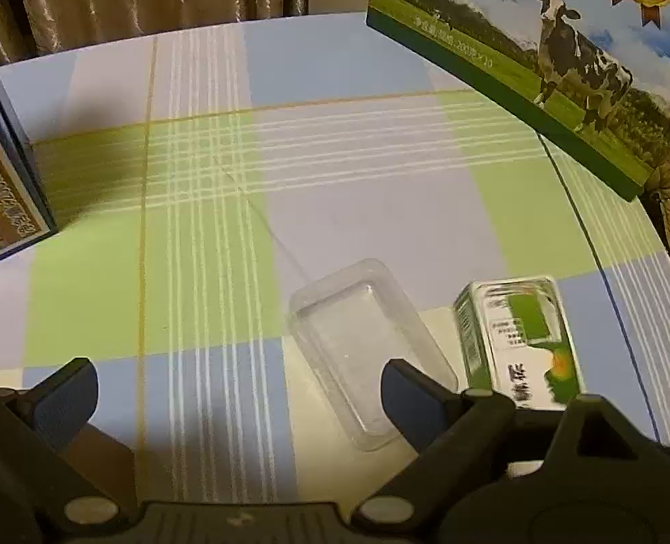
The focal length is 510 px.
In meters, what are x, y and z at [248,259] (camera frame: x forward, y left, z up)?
(0.288, 0.050, 0.007)

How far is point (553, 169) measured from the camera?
0.353m

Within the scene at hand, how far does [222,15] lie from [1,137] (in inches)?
47.80

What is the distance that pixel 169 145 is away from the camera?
1.057ft

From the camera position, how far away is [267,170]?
1.052 ft

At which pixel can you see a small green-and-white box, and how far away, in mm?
[517,335], 251 mm

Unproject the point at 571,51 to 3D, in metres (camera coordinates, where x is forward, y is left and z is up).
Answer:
(0.300, -0.170, 0.146)

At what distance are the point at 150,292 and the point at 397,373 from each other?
0.597 feet

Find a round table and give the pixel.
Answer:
(199,166)

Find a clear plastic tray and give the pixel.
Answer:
[355, 342]

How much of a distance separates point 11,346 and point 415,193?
0.266 meters

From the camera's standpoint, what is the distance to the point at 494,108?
376mm

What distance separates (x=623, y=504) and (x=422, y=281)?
23.7 centimetres

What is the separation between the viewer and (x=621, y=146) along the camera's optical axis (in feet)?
1.049

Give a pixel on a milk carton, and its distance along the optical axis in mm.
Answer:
[572,17], 282 mm

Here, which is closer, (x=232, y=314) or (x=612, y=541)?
(x=612, y=541)

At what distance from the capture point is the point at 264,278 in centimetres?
28.4

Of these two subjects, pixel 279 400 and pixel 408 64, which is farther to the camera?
pixel 408 64

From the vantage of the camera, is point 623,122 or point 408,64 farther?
point 408,64

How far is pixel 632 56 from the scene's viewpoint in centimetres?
26.9

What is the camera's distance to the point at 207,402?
0.807 feet
